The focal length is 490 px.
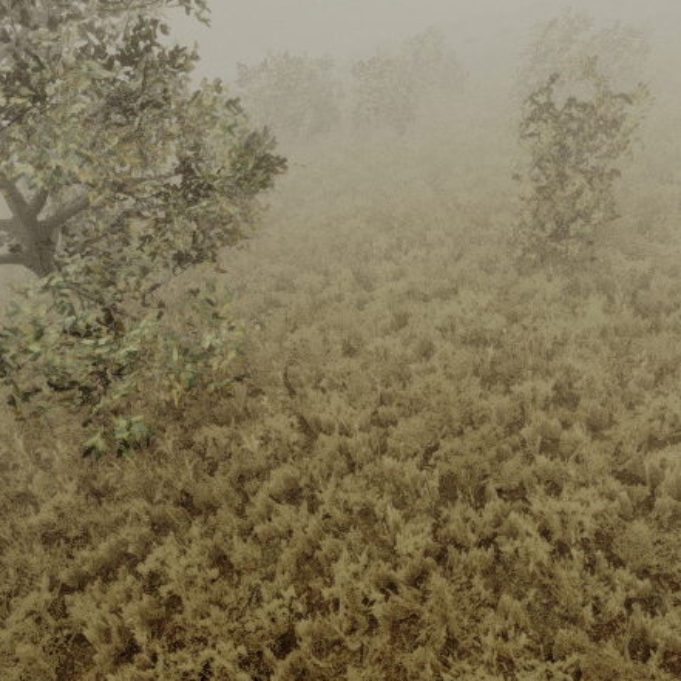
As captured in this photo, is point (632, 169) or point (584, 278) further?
point (632, 169)

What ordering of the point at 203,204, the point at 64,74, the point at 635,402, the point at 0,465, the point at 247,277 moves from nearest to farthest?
1. the point at 64,74
2. the point at 203,204
3. the point at 635,402
4. the point at 0,465
5. the point at 247,277

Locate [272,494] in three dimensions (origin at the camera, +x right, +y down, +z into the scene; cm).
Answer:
(-82, 181, 593)

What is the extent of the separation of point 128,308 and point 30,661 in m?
7.00

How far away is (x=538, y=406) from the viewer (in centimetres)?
627

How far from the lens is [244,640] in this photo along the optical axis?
14.7 ft

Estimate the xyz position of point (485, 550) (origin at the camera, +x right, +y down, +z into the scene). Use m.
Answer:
(1.43, 2.07, 5.09)

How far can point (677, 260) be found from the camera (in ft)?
26.0

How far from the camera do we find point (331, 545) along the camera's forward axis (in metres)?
5.26

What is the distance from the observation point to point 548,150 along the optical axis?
7.09 metres

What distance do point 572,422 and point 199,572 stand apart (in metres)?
4.61

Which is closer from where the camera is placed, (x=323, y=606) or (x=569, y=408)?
(x=323, y=606)

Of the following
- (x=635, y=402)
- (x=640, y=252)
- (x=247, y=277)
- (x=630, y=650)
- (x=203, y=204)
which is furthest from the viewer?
(x=247, y=277)

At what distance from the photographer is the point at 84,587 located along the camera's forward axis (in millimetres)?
5628

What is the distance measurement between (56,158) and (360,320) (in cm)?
495

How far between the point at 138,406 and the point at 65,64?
4.66m

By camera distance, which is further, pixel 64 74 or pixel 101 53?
pixel 101 53

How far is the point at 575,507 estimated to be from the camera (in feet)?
14.0

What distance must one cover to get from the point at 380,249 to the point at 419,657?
7.55 m

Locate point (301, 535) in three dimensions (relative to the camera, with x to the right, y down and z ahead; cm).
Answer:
(-41, 202, 527)

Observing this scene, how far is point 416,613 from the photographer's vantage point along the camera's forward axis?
471 cm

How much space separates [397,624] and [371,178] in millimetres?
12600

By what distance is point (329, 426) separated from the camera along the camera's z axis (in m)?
6.75
